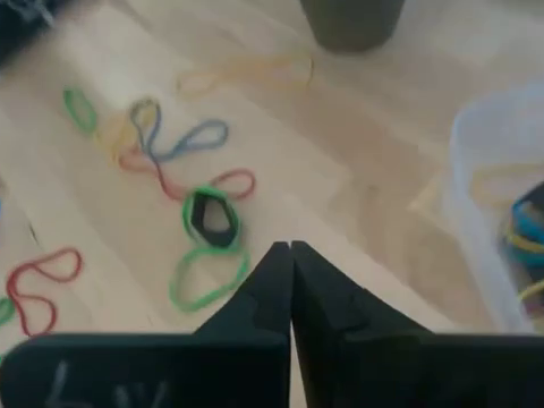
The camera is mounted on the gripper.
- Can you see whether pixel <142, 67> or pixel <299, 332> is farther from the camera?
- pixel <142, 67>
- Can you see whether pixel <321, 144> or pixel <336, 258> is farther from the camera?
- pixel <321, 144>
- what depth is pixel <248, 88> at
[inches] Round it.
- 14 inches
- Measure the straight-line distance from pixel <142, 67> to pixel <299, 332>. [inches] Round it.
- 16 inches
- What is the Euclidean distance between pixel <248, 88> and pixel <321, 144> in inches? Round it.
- 4 inches
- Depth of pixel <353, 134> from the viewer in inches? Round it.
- 12 inches
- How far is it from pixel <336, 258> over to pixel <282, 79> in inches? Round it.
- 7 inches
